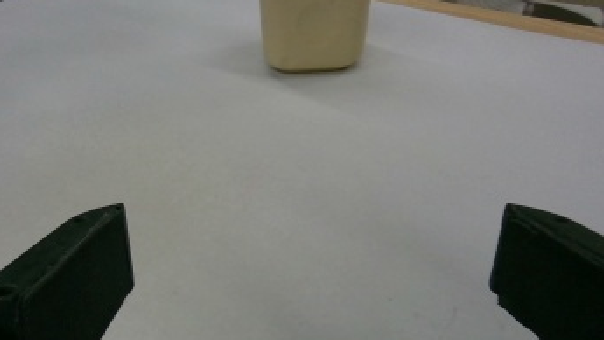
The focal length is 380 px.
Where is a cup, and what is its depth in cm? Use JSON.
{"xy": [314, 11], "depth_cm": 27.3}
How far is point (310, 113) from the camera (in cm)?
27.3
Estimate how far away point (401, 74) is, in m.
0.306
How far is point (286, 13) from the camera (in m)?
0.272
